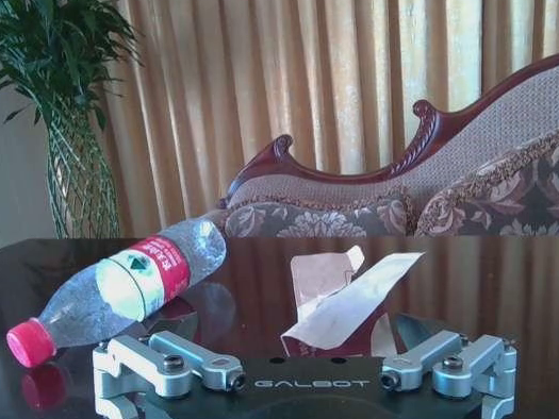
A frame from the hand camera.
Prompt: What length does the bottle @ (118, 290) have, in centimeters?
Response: 20.6

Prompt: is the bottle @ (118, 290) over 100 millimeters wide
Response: no

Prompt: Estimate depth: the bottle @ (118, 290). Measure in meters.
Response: 0.344

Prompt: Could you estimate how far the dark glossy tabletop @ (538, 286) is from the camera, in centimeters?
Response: 34.5

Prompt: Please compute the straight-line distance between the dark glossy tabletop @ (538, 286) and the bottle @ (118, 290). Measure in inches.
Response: 13.7

